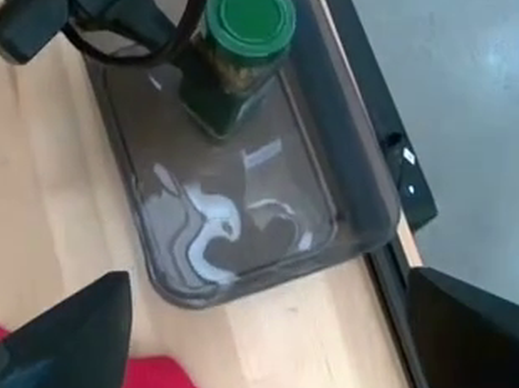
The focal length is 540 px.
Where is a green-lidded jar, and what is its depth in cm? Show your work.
Pixel: (250, 20)
Opposite edges: (197, 43), (277, 69)
Span in pixels = sqrt((277 - 197)**2 + (69 - 43)**2) = 84 px
Real span ~ 4.4 cm
Depth = focal length * real span / span in pixels = 540 * 4.4 / 84 = 28.3 cm
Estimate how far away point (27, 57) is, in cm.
23.0
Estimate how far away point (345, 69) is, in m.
0.316
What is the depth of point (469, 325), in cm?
8.2
